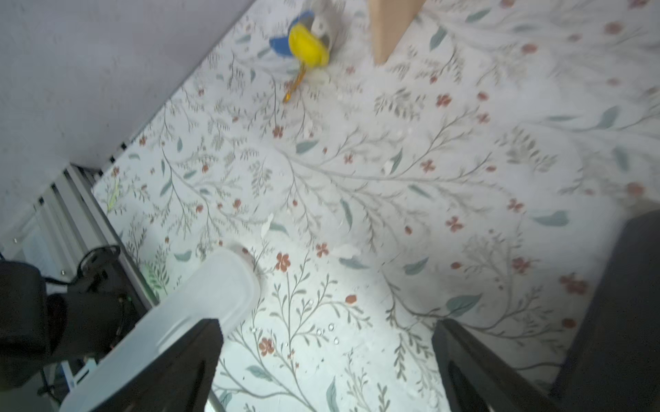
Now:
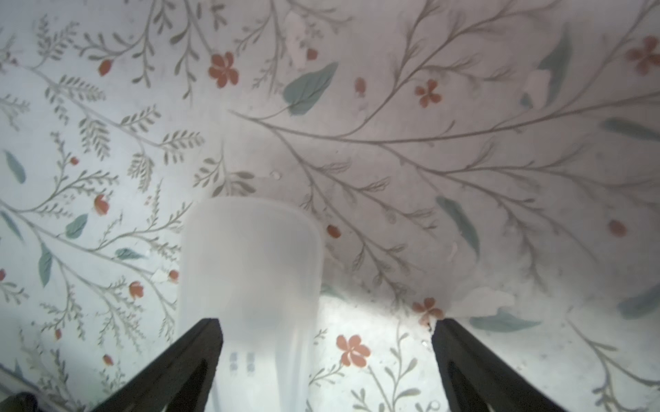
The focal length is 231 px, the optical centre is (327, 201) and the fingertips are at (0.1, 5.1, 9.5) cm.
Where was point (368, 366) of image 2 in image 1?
[286, 272]
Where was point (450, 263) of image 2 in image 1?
[338, 229]
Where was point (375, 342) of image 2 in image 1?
[294, 260]
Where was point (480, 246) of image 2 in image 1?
[352, 224]
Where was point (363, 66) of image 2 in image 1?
[328, 143]
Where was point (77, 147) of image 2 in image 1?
[208, 143]
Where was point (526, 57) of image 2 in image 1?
[386, 155]
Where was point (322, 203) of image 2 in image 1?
[294, 190]
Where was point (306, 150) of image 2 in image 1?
[296, 168]
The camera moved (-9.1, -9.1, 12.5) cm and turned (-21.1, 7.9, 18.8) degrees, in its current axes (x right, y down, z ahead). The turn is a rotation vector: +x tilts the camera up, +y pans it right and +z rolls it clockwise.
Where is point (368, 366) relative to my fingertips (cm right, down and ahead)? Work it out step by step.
Match in image 1: (286, 272)
Lens distortion: small
Without the rotation = (286, 272) rotated by (21.1, -7.9, -18.8) degrees = (267, 201)
Shift in y = 201 − 366 = -165 px
Pixels from centre = 201 − 201 = 0 px
Depth = (focal length × move down − pixels from centre × move ahead) / shift = (231 × (-9.1) − 0 × 12.5) / (-165) = (-2102.1 − 0) / (-165) = -2102.1 / (-165) = 12.7 cm
Right of the camera ≈ 2.3 cm
Down from the camera ≈ 8.5 cm
From the fingertips = (right, down, depth) − fingertips = (2.3, 8.5, 12.7) − (0.1, 5.1, 9.5) = (2.2, 3.4, 3.2) cm
Between the fingers? no
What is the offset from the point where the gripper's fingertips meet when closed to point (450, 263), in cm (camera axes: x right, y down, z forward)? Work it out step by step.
Match in image 1: (338, 229)
Lens distortion: small
Without the rotation = (338, 229) rotated by (21.1, -7.9, -18.8) degrees = (301, 144)
Shift in x = 301 − 450 = -149 px
Pixels from centre = 301 − 327 = -26 px
Depth = (focal length × move right − pixels from centre × move ahead) / shift = (231 × (-9.1) − (-26) × 12.5) / (-149) = (-2102.1 − (-325)) / (-149) = -1777.1 / (-149) = 11.9 cm
Right of the camera ≈ 6.4 cm
Down from the camera ≈ 3.0 cm
From the fingertips = (right, down, depth) − fingertips = (6.4, 3.0, 11.9) − (0.1, 5.1, 9.5) = (6.3, -2.1, 2.4) cm
Between the fingers? no
